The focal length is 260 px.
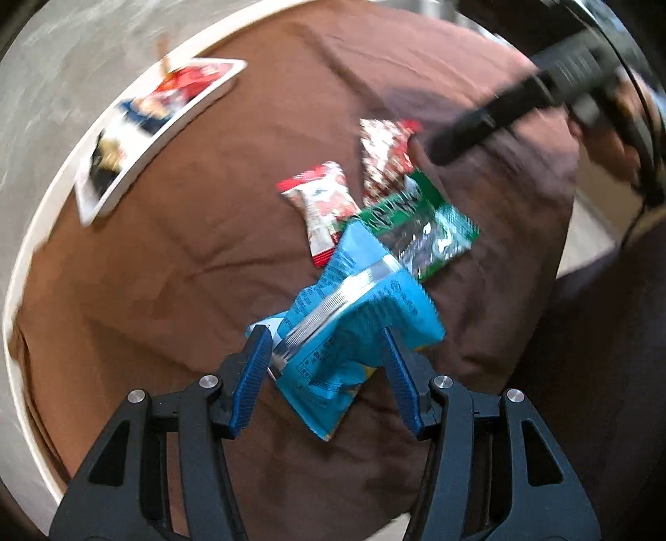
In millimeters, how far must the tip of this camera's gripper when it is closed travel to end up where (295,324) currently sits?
16

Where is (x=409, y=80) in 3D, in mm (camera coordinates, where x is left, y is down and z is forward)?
(-90, -199, 211)

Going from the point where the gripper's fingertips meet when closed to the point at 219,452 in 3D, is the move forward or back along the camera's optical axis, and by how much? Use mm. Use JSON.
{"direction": "back", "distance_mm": 81}

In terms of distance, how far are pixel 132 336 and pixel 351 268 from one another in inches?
7.60

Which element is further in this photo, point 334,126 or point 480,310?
point 334,126

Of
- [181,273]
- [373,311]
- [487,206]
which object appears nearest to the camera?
[373,311]

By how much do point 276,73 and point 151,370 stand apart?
34.9 cm

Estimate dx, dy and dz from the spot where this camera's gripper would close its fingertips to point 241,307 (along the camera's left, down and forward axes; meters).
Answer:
(0.056, -0.007, 0.034)

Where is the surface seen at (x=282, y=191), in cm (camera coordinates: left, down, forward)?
(3.3, -5.7, 18.7)

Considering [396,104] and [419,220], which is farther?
[396,104]

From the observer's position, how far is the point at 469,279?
14.7 cm

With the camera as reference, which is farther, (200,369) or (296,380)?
(200,369)

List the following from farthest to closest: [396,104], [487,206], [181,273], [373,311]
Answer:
1. [396,104]
2. [181,273]
3. [487,206]
4. [373,311]

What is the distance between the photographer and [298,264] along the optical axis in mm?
168

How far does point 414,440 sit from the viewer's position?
0.396 ft

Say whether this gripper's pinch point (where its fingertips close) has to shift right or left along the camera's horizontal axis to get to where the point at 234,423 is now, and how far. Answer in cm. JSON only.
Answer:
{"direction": "left", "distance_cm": 2.7}

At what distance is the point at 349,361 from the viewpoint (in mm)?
123

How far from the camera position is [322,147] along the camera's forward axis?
0.199 meters

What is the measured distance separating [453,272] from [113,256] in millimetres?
311

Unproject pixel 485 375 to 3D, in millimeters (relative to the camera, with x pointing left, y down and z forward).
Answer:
(-100, 69, 128)

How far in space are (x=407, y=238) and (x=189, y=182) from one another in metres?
0.201

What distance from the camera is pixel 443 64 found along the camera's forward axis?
0.709ft

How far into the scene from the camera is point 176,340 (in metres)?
0.163

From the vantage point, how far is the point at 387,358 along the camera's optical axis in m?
0.100

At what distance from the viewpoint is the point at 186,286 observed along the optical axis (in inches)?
6.95

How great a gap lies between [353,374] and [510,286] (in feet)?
0.392

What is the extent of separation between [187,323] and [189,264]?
1.86 inches
